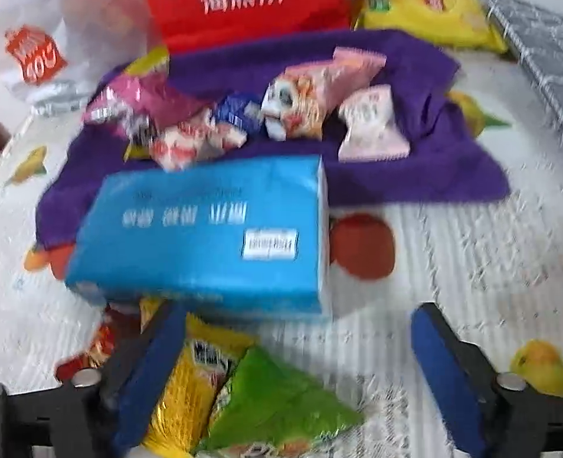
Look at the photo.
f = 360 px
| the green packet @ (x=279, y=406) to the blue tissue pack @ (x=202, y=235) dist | 9 cm |
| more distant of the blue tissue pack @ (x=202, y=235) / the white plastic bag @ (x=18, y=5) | the white plastic bag |
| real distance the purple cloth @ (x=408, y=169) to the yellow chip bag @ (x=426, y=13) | 25 cm |
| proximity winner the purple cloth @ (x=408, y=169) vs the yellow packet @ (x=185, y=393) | the yellow packet |
